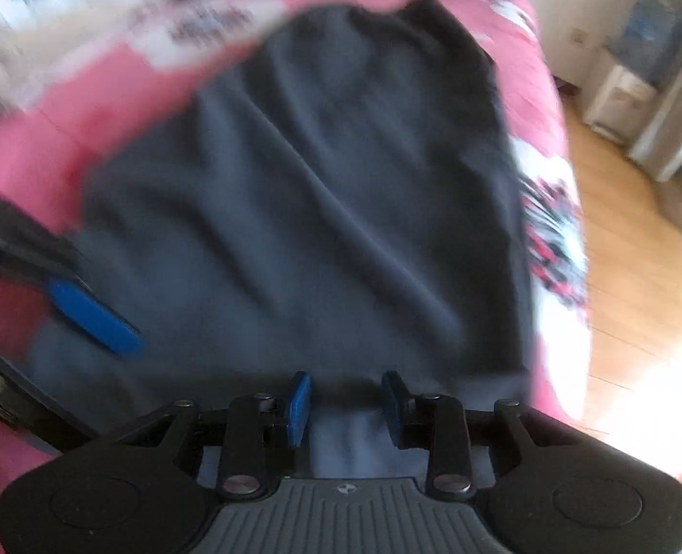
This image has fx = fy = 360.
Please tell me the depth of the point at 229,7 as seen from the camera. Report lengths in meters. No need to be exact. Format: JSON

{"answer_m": 0.42}

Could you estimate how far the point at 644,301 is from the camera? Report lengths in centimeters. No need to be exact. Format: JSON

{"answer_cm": 78}

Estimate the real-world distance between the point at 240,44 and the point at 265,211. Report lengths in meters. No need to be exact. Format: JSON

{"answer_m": 0.29}

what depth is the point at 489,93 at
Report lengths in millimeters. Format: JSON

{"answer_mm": 256}

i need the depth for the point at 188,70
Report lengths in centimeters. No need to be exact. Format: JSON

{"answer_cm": 33}

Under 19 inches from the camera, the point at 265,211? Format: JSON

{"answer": true}

